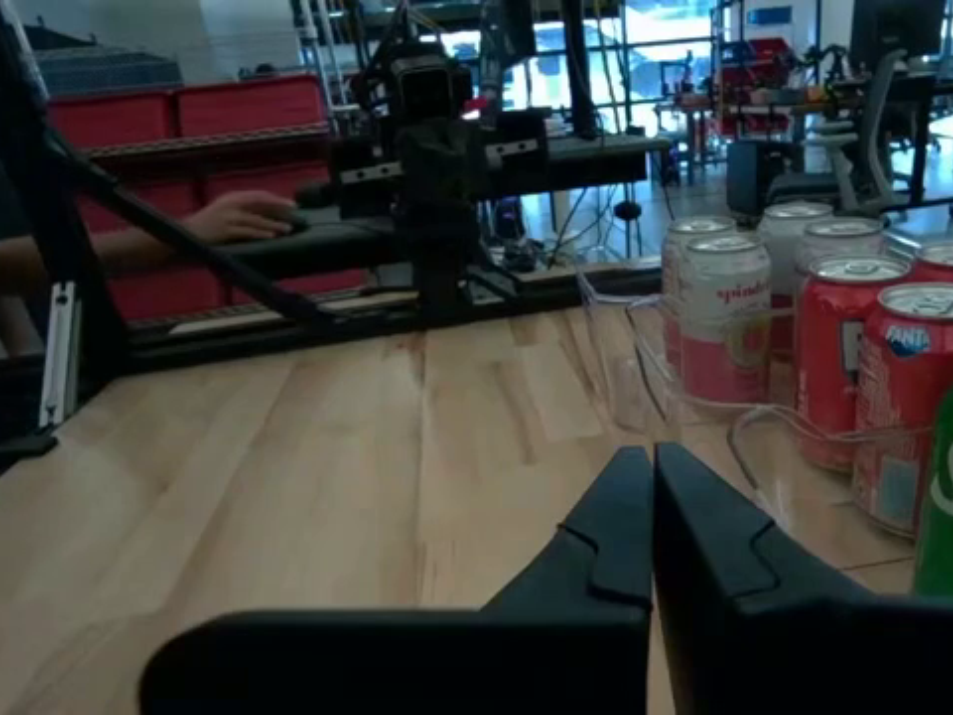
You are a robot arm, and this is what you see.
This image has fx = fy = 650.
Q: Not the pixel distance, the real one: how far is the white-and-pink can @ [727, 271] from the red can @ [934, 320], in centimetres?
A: Approximately 16.2cm
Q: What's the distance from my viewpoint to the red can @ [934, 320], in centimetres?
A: Approximately 29.6cm
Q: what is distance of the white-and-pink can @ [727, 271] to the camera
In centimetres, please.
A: Approximately 44.0cm
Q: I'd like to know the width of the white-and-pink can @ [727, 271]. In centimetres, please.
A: Approximately 6.0cm
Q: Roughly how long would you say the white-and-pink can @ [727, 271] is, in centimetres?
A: Approximately 12.0cm
